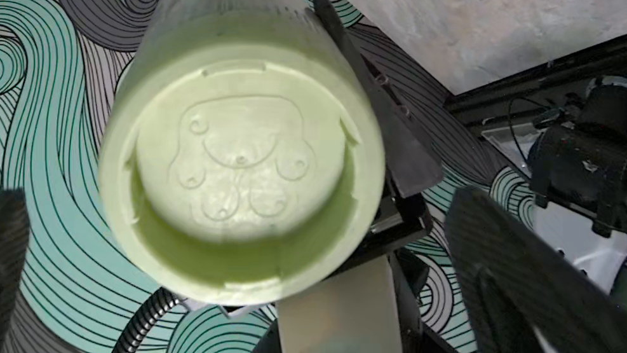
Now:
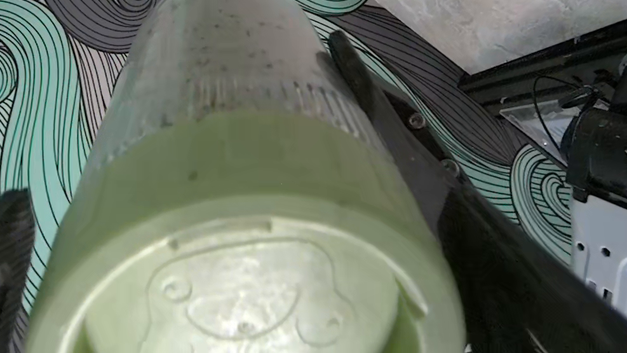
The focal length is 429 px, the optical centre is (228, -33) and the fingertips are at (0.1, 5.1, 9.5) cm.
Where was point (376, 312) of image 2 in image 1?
[329, 160]
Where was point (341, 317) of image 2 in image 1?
[305, 159]
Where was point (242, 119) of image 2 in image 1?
[249, 14]
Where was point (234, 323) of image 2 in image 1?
[234, 156]
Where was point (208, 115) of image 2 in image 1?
[227, 12]
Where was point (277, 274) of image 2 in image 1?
[264, 122]
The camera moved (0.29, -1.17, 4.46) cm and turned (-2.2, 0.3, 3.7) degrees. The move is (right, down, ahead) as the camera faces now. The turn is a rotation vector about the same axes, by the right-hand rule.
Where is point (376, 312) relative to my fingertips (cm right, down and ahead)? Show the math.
Match in image 1: (329, 160)
Lens distortion: small
With the camera's turn undone = (329, 160) rotated by (2.2, -0.3, -3.7) degrees = (337, 134)
Parallax in y = 134 - 312 = -178 px
Pixels from centre = 134 - (-33) = 167 px
Depth = (focal length · move down - pixels from centre · move ahead) / parallax = (429 · (-1.17) - 167 · 4.46) / (-178) = (-501.93 - 744.82) / (-178) = -1246.75 / (-178) = 7.0 cm
Right of the camera ≈ 2.4 cm
Down from the camera ≈ 5.3 cm
From the fingertips = (right, down, depth) - fingertips = (2.4, 5.3, 7.0) - (0.1, 5.1, 9.5) = (2.3, 0.2, -2.5) cm
Would the fingertips close on that exact spot? maybe
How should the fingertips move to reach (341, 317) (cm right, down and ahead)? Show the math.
Match in image 1: (305, 159)
Lens distortion: small
With the camera's turn undone = (305, 159) rotated by (2.2, -0.3, -3.7) degrees = (313, 134)
Parallax in y = 134 - 317 = -183 px
Pixels from centre = 134 - (-33) = 167 px
Depth = (focal length · move down - pixels from centre · move ahead) / parallax = (429 · (-1.17) - 167 · 4.46) / (-183) = (-501.93 - 744.82) / (-183) = -1246.75 / (-183) = 6.8 cm
Right of the camera ≈ 1.8 cm
Down from the camera ≈ 5.2 cm
From the fingertips = (right, down, depth) - fingertips = (1.8, 5.2, 6.8) - (0.1, 5.1, 9.5) = (1.7, 0.1, -2.7) cm
Would the fingertips close on that exact spot? maybe
